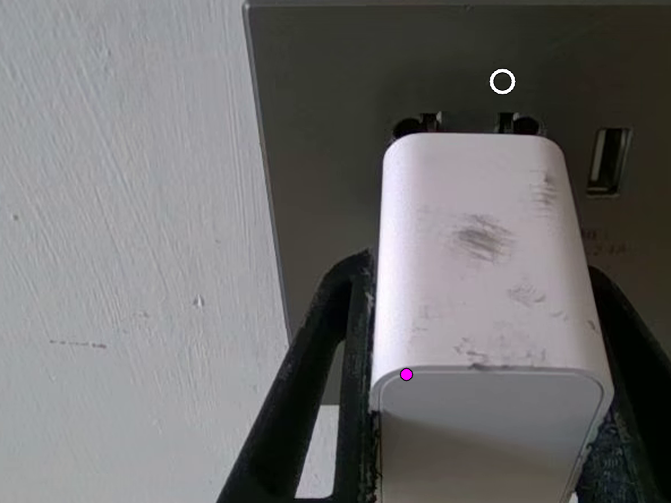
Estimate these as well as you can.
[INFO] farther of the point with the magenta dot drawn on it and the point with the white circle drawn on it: The point with the white circle drawn on it
